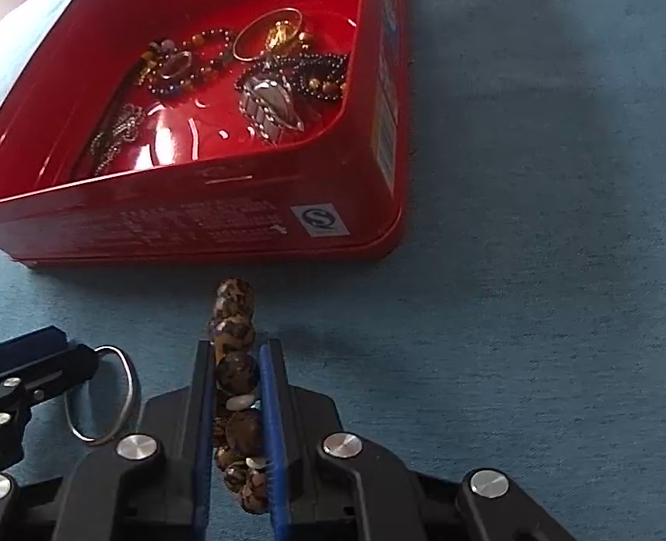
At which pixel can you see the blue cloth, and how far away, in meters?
[626,92], 0.170 meters

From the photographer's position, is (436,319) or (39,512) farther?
(436,319)

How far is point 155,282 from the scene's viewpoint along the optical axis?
0.216 meters

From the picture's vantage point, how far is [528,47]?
0.653 ft

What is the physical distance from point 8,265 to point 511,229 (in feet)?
0.990

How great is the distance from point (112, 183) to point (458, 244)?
12.8 centimetres

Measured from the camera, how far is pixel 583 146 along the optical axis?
0.170m

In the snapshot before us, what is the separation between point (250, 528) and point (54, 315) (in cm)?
16.5

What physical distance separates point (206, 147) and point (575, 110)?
187 millimetres

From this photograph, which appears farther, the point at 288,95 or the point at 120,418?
the point at 288,95

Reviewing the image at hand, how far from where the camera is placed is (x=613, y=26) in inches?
7.30

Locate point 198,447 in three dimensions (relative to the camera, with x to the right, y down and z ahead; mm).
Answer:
(-23, 32, 80)

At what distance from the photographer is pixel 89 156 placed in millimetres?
281

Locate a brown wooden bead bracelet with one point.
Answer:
(235, 380)

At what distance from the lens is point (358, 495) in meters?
0.070

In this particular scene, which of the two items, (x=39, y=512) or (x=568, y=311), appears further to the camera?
(x=568, y=311)

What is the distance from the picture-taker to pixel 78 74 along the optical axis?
30.6 centimetres

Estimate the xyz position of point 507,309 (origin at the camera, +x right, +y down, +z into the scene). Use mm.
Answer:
(60, 14, 157)

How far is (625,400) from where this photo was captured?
0.129m
